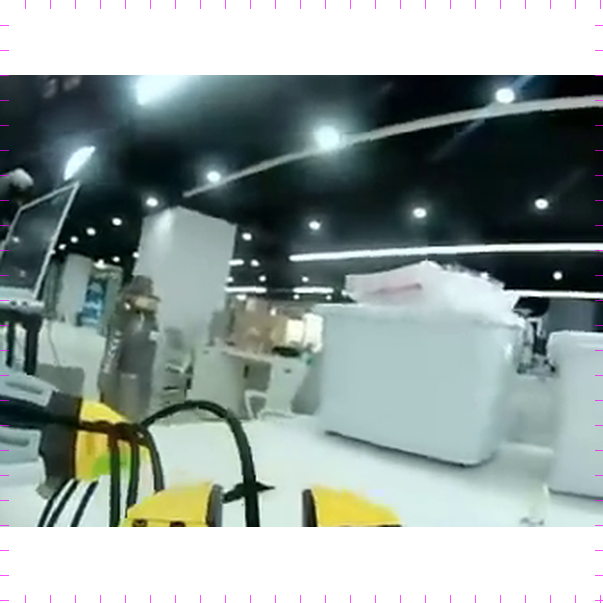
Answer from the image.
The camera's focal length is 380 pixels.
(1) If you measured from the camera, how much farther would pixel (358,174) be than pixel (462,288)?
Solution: 3.42 meters
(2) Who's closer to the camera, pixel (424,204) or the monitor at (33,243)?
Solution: the monitor at (33,243)
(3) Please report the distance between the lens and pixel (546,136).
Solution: 2.63 meters
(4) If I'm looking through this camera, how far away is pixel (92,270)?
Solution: 4.99 meters
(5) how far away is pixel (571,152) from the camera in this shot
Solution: 2.68 meters
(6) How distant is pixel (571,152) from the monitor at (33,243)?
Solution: 3.94 meters
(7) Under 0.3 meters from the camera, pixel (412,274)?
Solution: no
